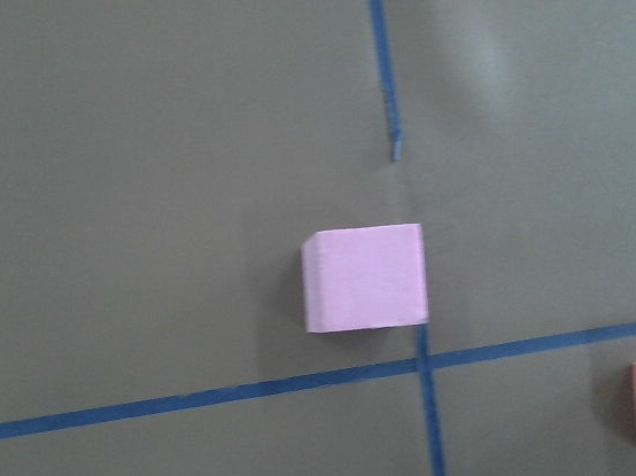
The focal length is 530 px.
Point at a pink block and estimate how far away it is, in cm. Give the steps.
Pixel: (364, 272)
Edge pixels: (360, 228), (368, 327)
Span in the image = √((368 − 360)² + (327 − 228)²) = 99 px
Actual span ≈ 5.0 cm
Distance = focal length × actual span ÷ span in the image = 530 × 5.0 ÷ 99 = 26.8 cm
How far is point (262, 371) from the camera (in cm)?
34.5
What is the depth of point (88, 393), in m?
0.33
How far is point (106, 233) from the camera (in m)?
0.34
